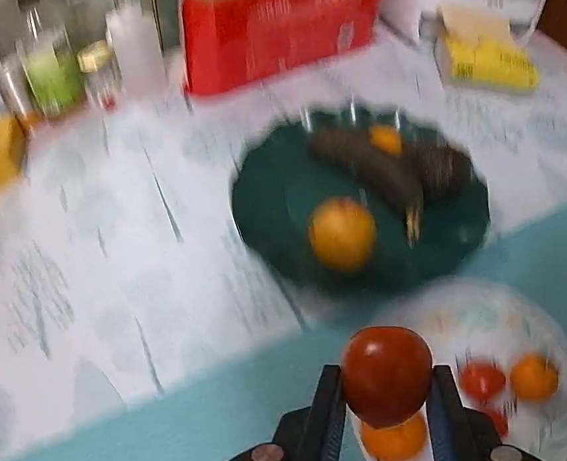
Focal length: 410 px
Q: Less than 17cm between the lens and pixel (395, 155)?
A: no
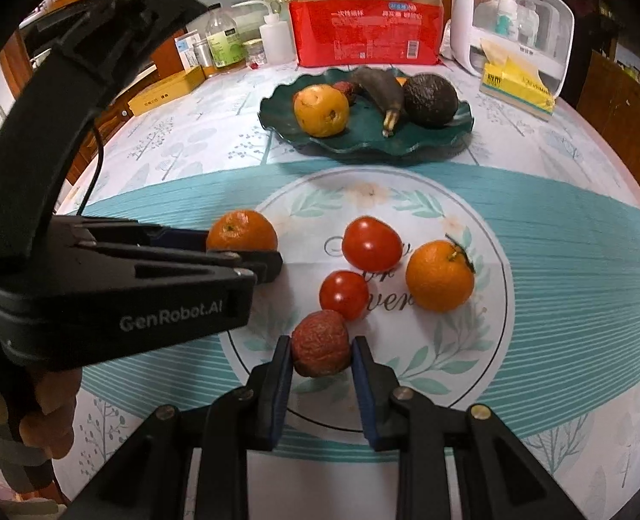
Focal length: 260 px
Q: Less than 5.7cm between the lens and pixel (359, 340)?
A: no
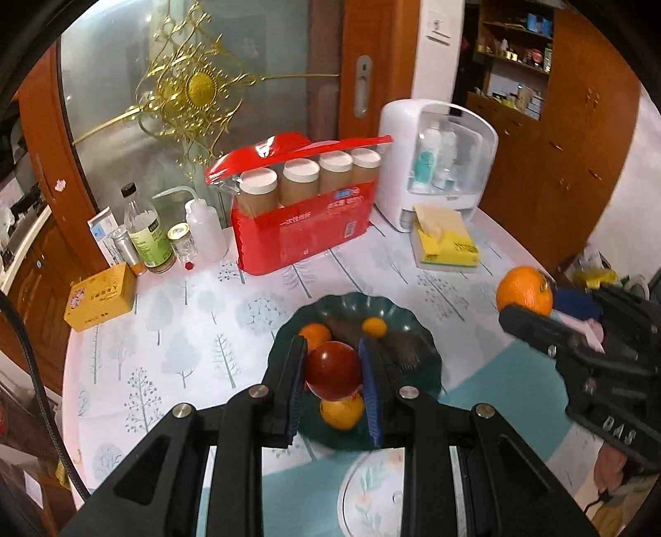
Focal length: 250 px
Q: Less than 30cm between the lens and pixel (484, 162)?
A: no
